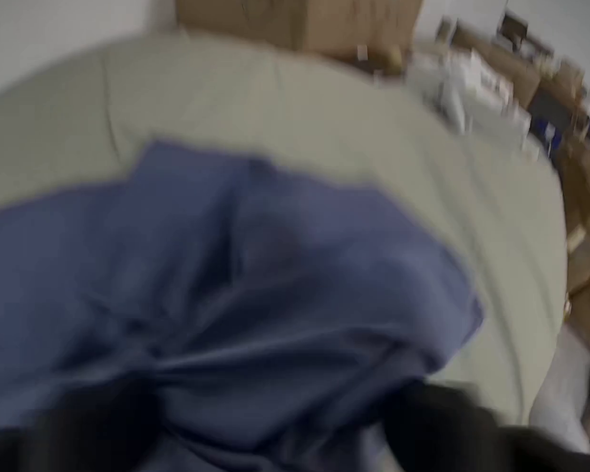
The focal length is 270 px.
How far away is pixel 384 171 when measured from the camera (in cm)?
25.2

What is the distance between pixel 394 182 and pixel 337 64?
35.9 cm

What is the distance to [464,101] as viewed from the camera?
0.43 m

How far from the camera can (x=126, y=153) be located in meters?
0.21

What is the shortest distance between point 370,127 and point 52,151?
371 mm

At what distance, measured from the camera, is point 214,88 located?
12.53 inches

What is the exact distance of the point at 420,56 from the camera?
0.46m

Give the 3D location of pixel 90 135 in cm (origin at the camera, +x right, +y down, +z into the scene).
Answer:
(-22.2, -11.9, 23.0)

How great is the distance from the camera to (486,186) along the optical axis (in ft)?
0.93

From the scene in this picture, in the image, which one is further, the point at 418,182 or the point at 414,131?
the point at 414,131

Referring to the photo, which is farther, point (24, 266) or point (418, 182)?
point (418, 182)

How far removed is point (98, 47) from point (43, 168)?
25.17 inches

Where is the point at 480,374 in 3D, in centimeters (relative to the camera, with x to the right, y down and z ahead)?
(13.1, 9.0, 14.3)

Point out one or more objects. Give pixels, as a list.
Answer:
- blue shirt (201, 288)

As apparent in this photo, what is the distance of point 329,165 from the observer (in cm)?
24.1

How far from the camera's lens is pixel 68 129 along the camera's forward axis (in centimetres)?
23.7

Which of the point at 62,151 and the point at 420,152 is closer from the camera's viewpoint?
the point at 62,151

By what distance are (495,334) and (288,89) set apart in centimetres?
36.1
